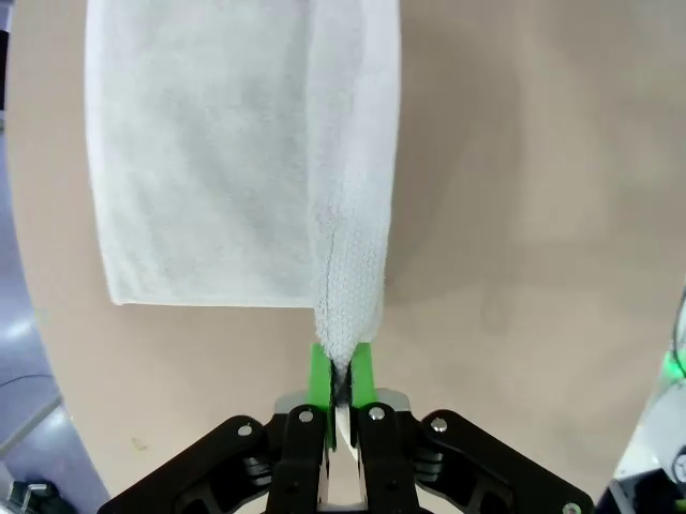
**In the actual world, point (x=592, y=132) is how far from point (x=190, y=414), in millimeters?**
386 millimeters

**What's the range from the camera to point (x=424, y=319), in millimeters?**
258 millimeters

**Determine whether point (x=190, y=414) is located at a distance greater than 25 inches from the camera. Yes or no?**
No

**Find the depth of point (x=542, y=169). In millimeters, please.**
219 millimeters

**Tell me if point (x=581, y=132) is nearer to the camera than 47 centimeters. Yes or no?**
Yes

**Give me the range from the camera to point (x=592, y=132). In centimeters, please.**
20.6 centimeters

